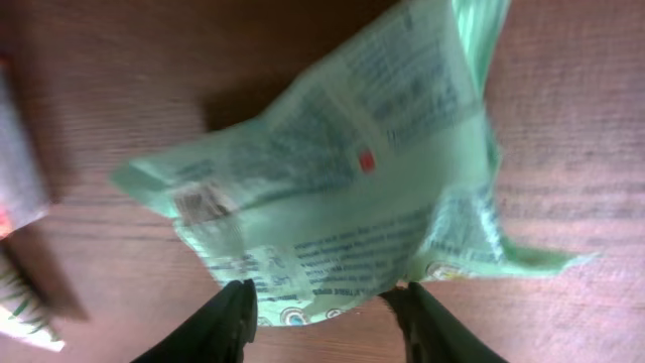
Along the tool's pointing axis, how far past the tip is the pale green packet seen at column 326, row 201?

1.1 cm

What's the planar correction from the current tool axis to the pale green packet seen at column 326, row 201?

0.2 cm to the right, 2.7 cm up

